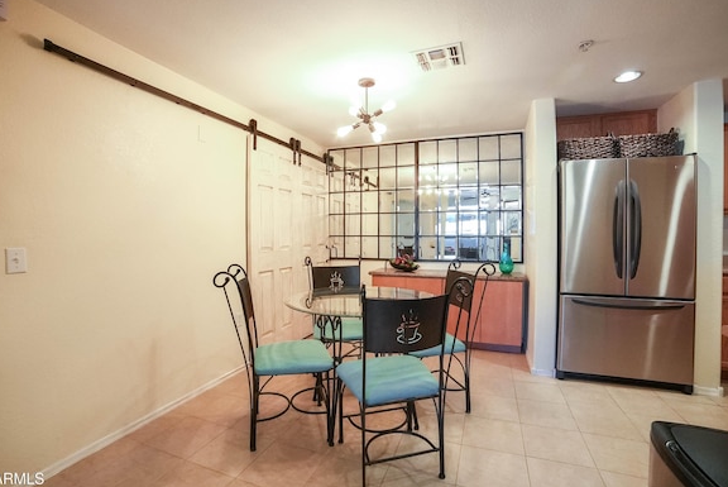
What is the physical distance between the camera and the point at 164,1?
1629 mm

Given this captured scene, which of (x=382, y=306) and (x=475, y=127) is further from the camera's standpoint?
(x=475, y=127)

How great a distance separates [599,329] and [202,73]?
3.75m

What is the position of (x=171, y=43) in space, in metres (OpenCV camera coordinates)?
(-1.21, -1.25, 2.01)

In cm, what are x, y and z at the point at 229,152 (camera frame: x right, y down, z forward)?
(-119, -81, 287)

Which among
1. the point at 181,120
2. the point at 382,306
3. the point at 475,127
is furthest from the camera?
the point at 475,127

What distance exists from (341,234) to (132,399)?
10.1ft

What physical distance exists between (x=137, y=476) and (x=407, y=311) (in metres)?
1.67

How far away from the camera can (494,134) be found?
3965mm

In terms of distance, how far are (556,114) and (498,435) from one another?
298 cm

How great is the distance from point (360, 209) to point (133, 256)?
3173mm

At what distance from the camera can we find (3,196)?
153 centimetres

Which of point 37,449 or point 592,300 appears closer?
point 37,449

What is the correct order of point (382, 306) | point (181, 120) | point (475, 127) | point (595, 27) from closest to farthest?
point (382, 306), point (595, 27), point (181, 120), point (475, 127)

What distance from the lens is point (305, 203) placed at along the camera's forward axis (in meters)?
4.02

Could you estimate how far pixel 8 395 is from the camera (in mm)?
1572

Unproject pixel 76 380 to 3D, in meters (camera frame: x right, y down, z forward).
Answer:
(-1.61, 0.76, 1.85)

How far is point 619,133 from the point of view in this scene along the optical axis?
3.26 meters

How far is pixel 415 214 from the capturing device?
14.0ft

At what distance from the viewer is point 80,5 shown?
5.42 ft

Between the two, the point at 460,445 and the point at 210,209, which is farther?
the point at 210,209

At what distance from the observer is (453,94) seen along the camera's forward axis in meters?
2.80

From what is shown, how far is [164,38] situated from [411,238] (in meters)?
3.28
